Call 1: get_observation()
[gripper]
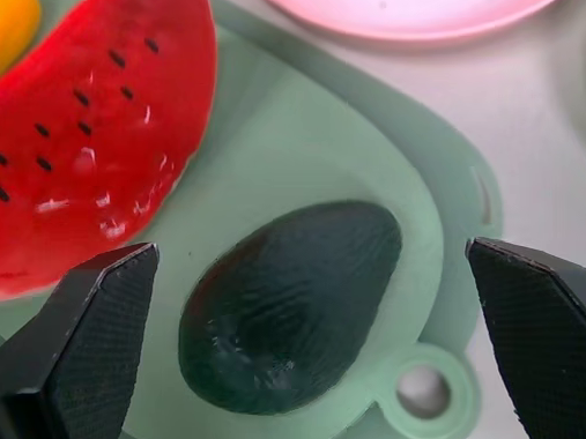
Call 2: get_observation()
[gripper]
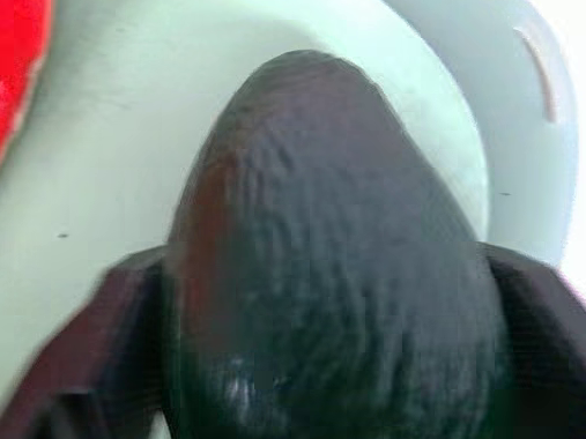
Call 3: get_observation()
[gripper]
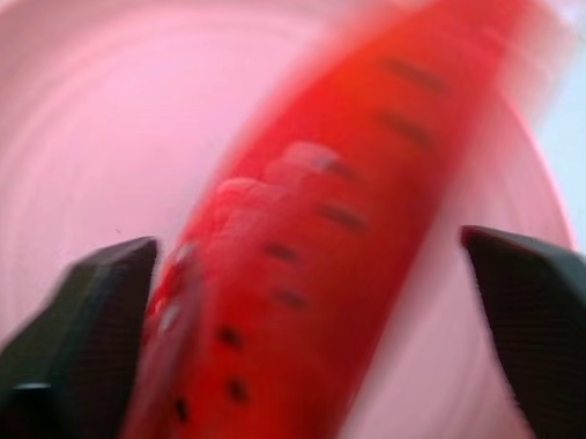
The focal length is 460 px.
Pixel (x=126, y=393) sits 3.0 inches from the camera.
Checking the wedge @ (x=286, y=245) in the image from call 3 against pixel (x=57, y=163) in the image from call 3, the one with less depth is the wedge @ (x=286, y=245) in the image from call 3.
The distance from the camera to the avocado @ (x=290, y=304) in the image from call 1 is 5.5 inches.
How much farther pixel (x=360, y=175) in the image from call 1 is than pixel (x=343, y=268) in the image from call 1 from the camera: 2.3 inches.
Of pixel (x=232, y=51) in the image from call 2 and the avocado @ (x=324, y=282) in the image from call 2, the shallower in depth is the avocado @ (x=324, y=282) in the image from call 2.
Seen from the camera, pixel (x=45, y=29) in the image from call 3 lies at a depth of 5.0 inches.
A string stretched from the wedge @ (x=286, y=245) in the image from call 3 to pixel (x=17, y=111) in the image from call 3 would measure 3.5 inches.
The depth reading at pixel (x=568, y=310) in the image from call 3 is 2.8 inches.
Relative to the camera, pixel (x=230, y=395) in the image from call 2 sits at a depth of 2.3 inches.
